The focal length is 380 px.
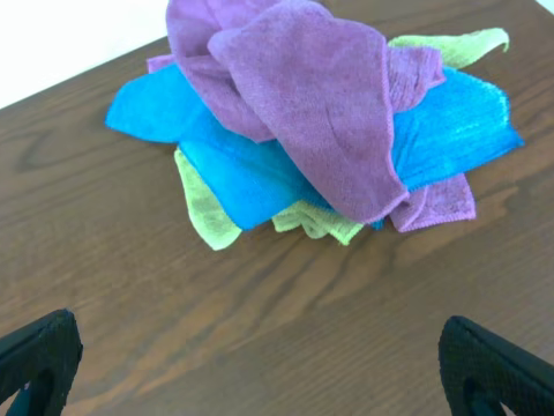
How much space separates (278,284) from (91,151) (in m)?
0.235

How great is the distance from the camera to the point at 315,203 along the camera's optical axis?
27.3cm

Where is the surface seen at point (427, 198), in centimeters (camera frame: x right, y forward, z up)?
(11.9, 30.3, 0.8)

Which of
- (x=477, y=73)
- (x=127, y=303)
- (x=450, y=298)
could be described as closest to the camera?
(x=450, y=298)

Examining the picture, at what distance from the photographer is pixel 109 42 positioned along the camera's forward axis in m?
0.419

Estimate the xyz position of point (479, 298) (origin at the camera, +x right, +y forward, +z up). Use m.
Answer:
(0.147, 0.279, -0.066)

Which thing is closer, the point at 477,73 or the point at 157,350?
the point at 157,350

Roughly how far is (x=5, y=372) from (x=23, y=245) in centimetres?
32.7

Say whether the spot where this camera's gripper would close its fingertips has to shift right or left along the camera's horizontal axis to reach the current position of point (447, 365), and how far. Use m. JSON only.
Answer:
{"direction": "right", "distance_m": 0.048}

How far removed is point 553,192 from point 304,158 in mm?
208

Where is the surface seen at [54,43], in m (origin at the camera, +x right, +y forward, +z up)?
(-0.248, 0.401, 0.184)

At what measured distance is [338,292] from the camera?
0.291 metres

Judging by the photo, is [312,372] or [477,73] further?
[477,73]

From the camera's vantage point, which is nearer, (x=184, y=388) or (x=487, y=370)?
(x=487, y=370)

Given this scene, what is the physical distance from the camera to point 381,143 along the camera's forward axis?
256 millimetres

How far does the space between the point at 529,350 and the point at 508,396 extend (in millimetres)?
236

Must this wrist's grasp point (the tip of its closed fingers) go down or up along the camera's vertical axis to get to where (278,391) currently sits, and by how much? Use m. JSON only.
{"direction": "down", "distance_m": 0.096}

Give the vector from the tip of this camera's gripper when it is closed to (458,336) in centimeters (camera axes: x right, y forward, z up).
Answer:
(4.8, -0.5, 0.4)

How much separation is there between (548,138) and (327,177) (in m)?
0.211

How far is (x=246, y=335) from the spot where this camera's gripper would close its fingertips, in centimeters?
20.0

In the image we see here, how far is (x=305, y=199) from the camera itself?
27.3 cm

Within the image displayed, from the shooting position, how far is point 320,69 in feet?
0.876

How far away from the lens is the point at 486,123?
291 mm

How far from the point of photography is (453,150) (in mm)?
288

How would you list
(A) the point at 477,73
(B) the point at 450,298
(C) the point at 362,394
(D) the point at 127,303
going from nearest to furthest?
(C) the point at 362,394 < (B) the point at 450,298 < (D) the point at 127,303 < (A) the point at 477,73

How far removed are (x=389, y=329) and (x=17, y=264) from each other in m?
0.325

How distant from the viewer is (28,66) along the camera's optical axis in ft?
1.314
